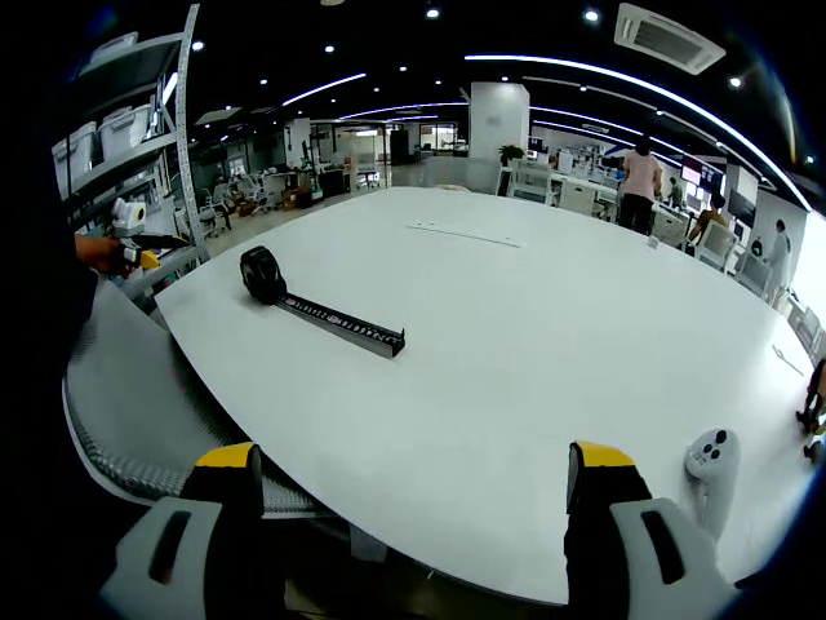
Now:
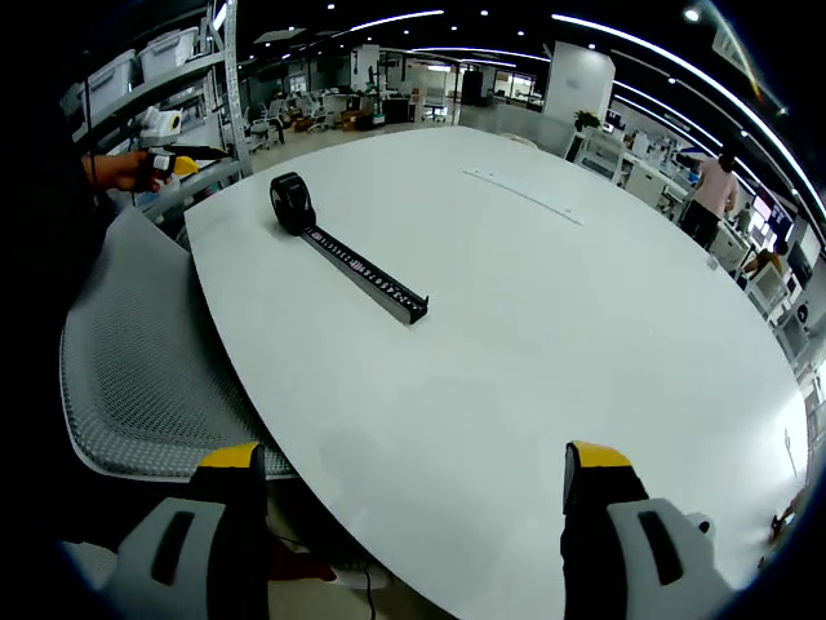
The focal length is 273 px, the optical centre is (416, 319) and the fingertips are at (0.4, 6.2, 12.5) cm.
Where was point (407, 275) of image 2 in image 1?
[379, 320]
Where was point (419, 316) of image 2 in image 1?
[399, 349]
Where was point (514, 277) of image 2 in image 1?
[474, 303]
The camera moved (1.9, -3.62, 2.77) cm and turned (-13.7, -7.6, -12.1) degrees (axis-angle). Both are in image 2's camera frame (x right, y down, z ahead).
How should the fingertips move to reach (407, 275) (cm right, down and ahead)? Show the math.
Same point in image 1: (379, 320)
Lens distortion: small
With the camera's turn undone = (379, 320) rotated by (13.7, 7.6, 12.1) degrees = (422, 250)
Disparity in y = 250 - 275 = -25 px
Pixels from centre = 250 - 319 = -69 px
Depth = (focal length · move down - pixels from centre · move ahead) / disparity = (273 · (-3.62) - (-69) · 2.77) / (-25) = (-988.26 - (-191.13)) / (-25) = -797.13 / (-25) = 31.9 cm
Right of the camera = (x - centre x) · depth / focal length = (407 - 416) · 31.9 / 273 = -1.1 cm
Down from the camera = (y - centre y) · depth / focal length = (275 - 319) · 31.9 / 273 = -5.1 cm
From the fingertips = (right, down, depth) - fingertips = (-1.1, -5.1, 31.9) - (0.4, 6.2, 12.5) = (-1.5, -11.3, 19.4) cm
Would closing now pinch that exact spot? no
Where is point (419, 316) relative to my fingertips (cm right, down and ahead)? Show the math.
Same point in image 1: (399, 349)
Lens distortion: small
With the camera's turn undone = (399, 349) rotated by (13.7, 7.6, 12.1) degrees = (436, 283)
Disparity in y = 283 - 316 = -33 px
Pixels from centre = 283 - 319 = -36 px
Depth = (focal length · move down - pixels from centre · move ahead) / disparity = (273 · (-3.62) - (-36) · 2.77) / (-33) = (-988.26 - (-99.72)) / (-33) = -888.54 / (-33) = 26.9 cm
Right of the camera = (x - centre x) · depth / focal length = (419 - 416) · 26.9 / 273 = 0.3 cm
Down from the camera = (y - centre y) · depth / focal length = (316 - 319) · 26.9 / 273 = -0.3 cm
From the fingertips = (right, down, depth) - fingertips = (0.3, -0.3, 26.9) - (0.4, 6.2, 12.5) = (-0.1, -6.5, 14.4) cm
Would closing now pinch that exact spot? no
